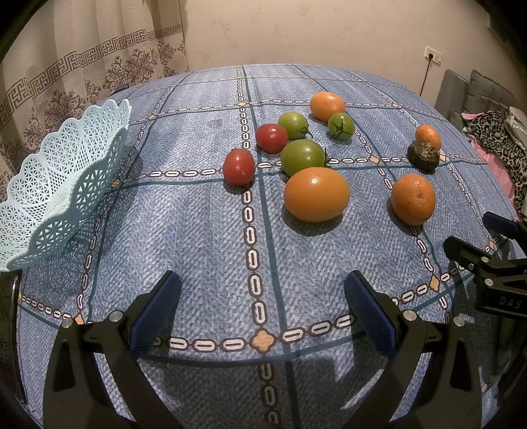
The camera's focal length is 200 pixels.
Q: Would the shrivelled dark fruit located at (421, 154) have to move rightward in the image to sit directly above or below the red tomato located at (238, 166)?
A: No
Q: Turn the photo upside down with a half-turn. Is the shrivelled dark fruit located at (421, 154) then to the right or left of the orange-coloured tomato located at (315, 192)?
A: Left
